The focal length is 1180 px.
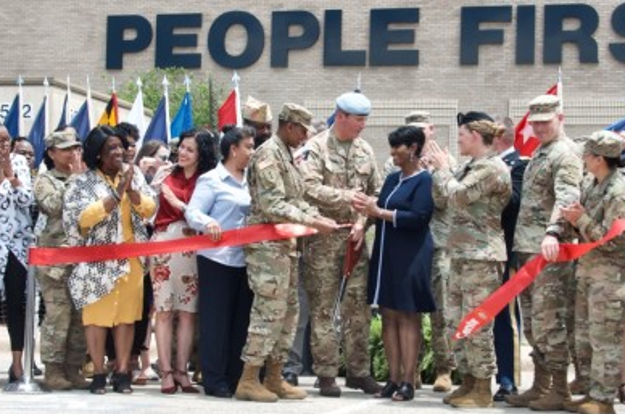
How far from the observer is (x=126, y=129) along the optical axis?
9.73 metres

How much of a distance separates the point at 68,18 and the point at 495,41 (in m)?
12.2

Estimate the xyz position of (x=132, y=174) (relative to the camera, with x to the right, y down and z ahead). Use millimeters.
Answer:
(-1335, -240, 8807)

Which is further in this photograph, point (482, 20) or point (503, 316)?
point (482, 20)

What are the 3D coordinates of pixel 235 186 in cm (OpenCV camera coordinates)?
(-58, -16, 902)

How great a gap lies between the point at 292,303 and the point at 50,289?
188 centimetres

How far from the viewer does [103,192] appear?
8.95 m

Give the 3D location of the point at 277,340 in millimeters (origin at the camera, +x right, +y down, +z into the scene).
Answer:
(-251, 972, 8578)

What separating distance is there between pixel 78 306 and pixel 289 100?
2271 cm

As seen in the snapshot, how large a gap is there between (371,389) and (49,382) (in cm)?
248

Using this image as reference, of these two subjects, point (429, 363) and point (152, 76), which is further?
point (152, 76)

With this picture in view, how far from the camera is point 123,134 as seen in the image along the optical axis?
9633mm

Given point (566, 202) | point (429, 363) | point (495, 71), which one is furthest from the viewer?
point (495, 71)

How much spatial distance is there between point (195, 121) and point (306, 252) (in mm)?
20221

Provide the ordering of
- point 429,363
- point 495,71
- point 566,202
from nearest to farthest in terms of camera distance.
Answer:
point 566,202, point 429,363, point 495,71

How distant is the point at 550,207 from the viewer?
28.0 feet

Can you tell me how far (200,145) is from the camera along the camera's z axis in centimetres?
953

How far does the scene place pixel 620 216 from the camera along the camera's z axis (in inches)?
311

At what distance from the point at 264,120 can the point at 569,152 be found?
2.70 metres

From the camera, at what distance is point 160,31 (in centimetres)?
3280

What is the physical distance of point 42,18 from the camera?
34162 millimetres

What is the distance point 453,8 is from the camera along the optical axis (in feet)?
101

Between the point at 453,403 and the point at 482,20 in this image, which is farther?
the point at 482,20
